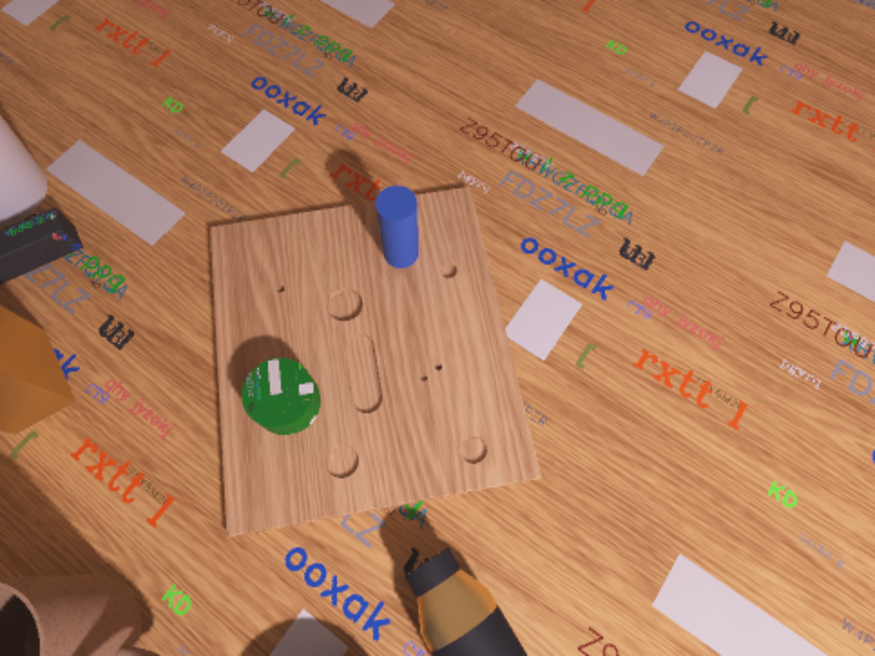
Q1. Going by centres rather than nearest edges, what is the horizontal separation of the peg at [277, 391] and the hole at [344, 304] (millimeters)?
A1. about 78 mm

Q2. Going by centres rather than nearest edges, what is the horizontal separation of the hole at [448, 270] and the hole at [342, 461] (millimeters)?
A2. about 151 mm

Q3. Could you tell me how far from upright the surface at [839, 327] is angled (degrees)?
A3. about 90°

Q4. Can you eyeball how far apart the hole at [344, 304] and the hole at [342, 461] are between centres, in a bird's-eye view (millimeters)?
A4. about 108 mm

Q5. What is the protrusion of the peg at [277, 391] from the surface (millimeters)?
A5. about 26 mm

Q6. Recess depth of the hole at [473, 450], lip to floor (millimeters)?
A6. about 3 mm

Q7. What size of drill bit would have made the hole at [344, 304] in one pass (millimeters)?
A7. about 25 mm

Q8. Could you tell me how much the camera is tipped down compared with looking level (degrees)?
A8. about 68°

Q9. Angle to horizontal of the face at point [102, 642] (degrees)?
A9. about 89°

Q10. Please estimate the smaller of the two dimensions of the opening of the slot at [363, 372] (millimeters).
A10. about 20 mm

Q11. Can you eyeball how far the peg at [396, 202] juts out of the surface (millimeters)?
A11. about 61 mm

